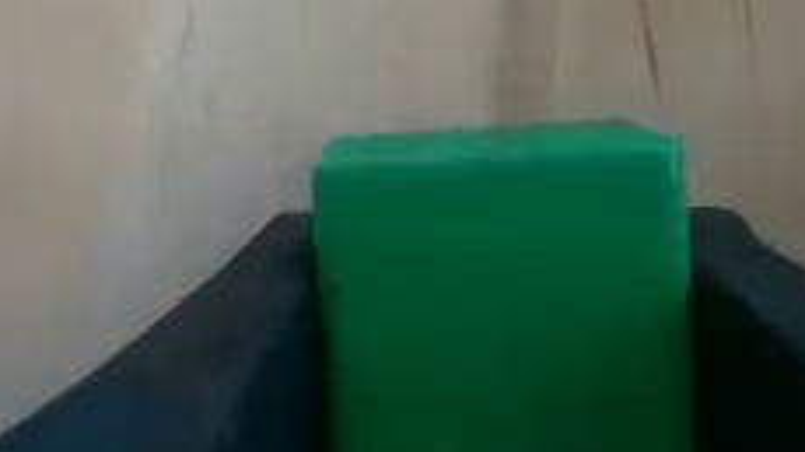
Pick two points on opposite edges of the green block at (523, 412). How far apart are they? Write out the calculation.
Actual span ≈ 2.8 cm
Opposite edges: (332, 418), (689, 407)
Span in pixels = √((689 - 332)² + (418 - 407)²) = 357 px
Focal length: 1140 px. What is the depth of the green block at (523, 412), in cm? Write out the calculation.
Distance from the camera = focal length · actual span / span in pixels = 1140 · 2.8 / 357 = 8.9 cm
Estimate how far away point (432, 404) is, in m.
0.09
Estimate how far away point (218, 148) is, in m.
0.12
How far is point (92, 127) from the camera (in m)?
0.12
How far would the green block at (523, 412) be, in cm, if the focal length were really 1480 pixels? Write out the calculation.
Distance from the camera = focal length · actual span / span in pixels = 1480 · 2.8 / 357 = 11.6 cm
